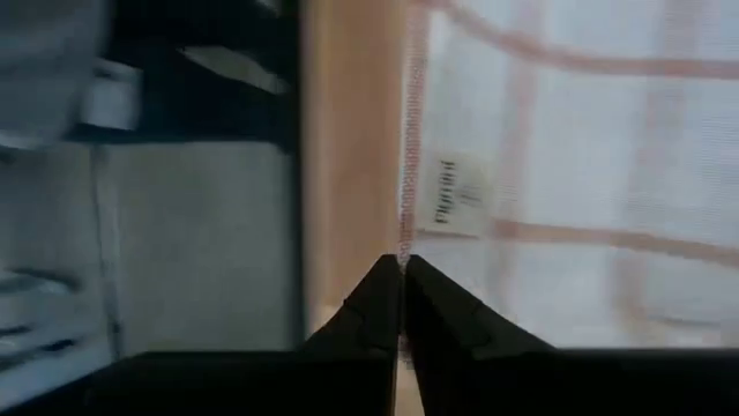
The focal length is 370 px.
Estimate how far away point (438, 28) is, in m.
0.168
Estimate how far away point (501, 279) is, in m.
0.179
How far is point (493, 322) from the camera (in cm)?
6.6
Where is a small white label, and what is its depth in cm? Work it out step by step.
Position in the image: (453, 209)
Endpoints: (451, 232), (458, 154)
Size in pixels = sqrt((458 - 451)**2 + (232 - 154)**2) = 78 px
Actual size ~ 3.7 cm
Distance from the camera = focal length * actual size / size in pixels = 370 * 3.7 / 78 = 17.6 cm
